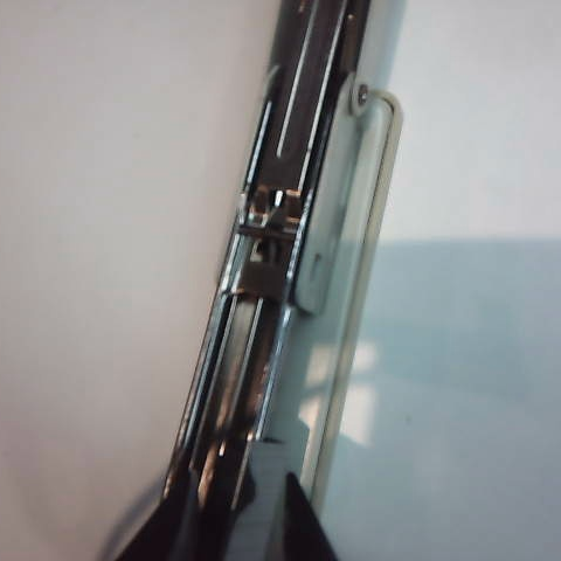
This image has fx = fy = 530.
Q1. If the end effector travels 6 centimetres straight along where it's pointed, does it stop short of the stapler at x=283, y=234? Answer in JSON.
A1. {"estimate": false}

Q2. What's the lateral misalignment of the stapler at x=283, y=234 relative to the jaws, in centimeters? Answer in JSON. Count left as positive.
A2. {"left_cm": -0.7}

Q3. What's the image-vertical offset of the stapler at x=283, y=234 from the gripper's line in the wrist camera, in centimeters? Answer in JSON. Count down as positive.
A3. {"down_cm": -3.3}

